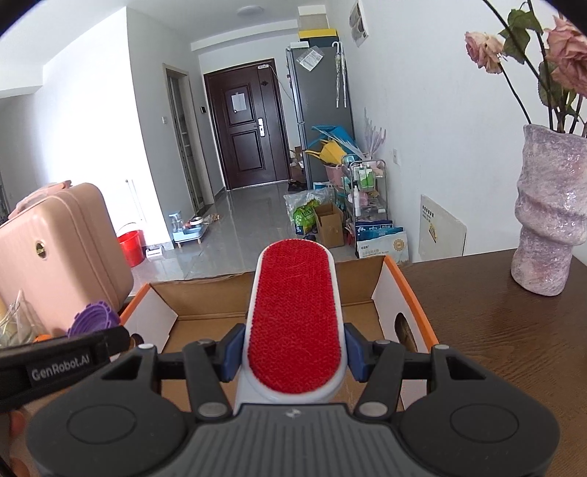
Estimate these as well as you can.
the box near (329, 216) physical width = 8.0 inches
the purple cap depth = 6.7 inches
